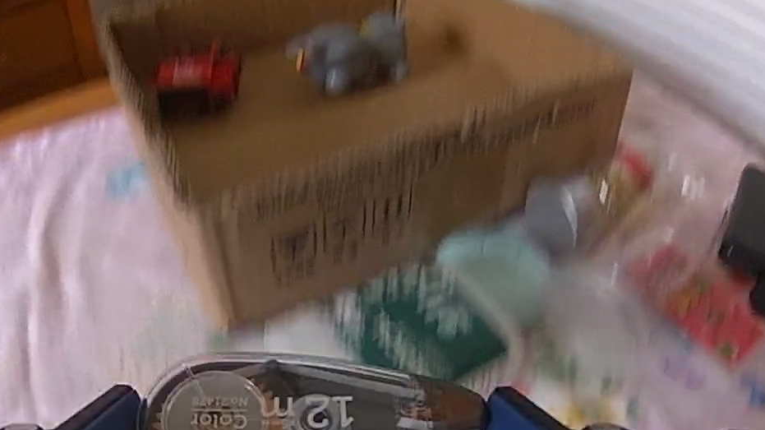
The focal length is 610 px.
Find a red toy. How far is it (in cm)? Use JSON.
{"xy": [196, 81], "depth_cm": 36.8}
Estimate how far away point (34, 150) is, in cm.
39.6
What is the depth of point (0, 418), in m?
0.246
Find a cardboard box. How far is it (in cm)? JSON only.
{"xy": [297, 192], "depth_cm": 23.7}
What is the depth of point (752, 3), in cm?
42.1
